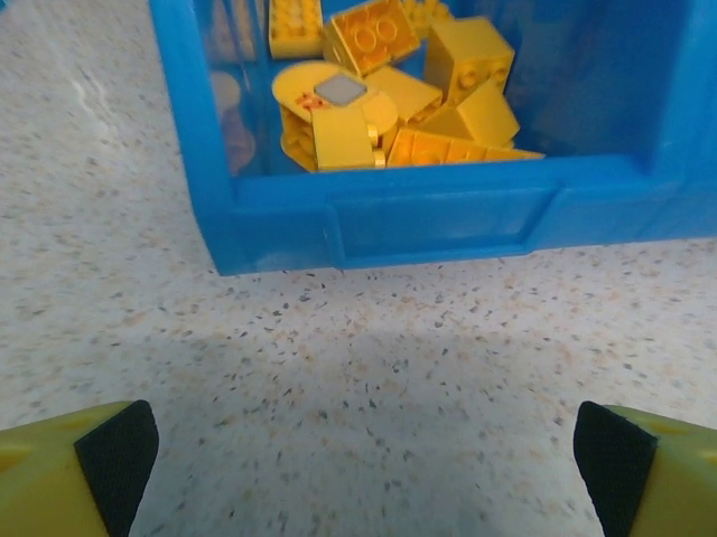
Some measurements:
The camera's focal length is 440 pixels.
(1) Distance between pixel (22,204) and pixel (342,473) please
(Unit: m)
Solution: Around 0.190 m, point to point.
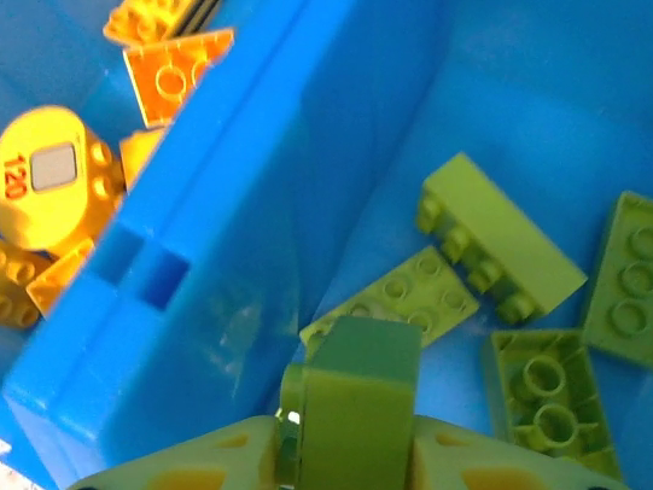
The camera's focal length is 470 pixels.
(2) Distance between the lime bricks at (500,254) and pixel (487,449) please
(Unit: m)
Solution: Around 0.104 m, point to point.
